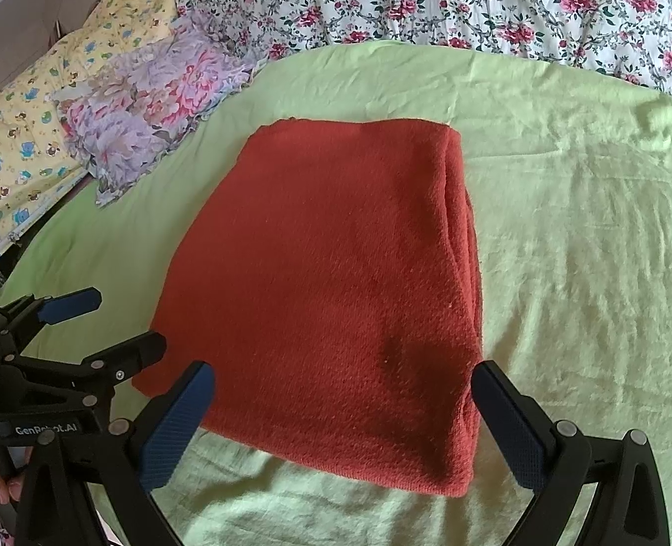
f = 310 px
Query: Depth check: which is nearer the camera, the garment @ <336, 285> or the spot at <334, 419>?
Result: Pretty sure it's the spot at <334, 419>.
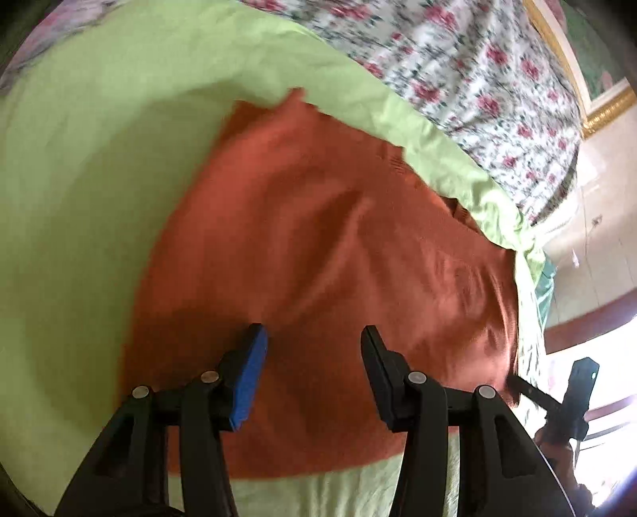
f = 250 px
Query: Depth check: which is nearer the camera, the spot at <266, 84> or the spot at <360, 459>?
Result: Pretty sure it's the spot at <360, 459>.
